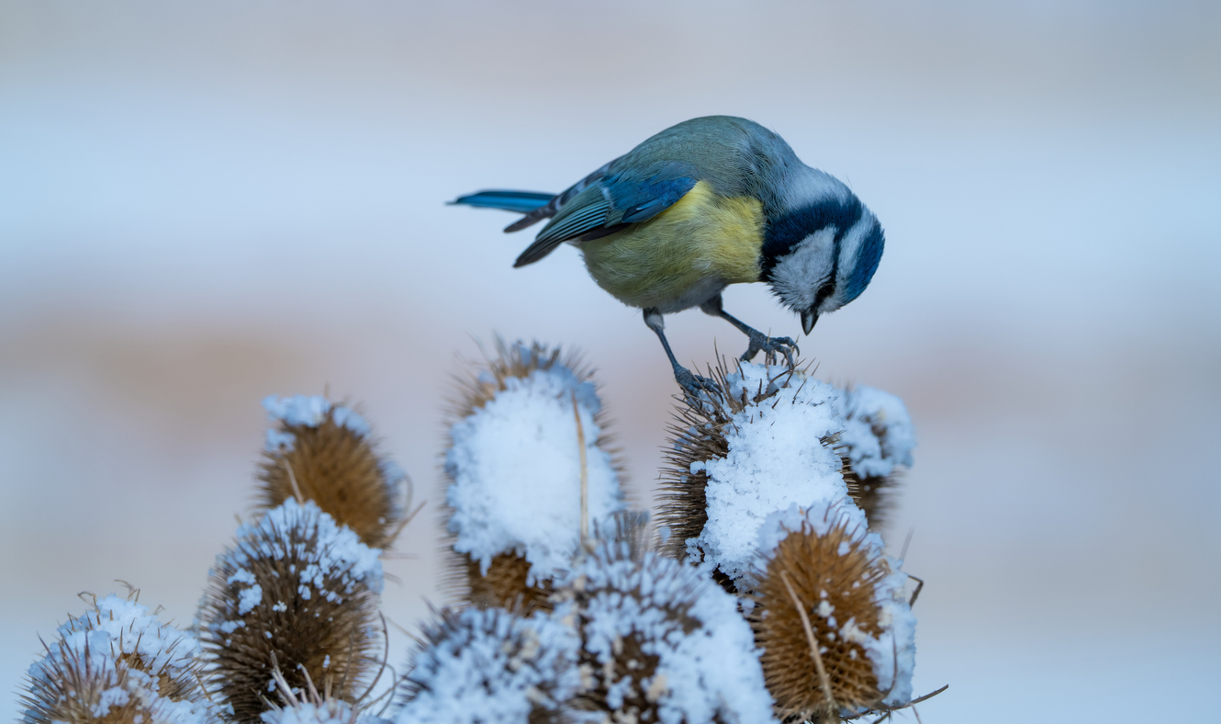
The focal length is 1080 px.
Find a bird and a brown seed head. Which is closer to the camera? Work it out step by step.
Bird: at (710, 230), depth ~ 28.8 cm
Brown seed head: at (507, 562), depth ~ 20.7 cm
Compare the depths: 20.7 < 28.8
Closer: brown seed head
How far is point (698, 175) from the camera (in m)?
0.296
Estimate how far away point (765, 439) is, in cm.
20.0
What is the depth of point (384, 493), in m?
0.264
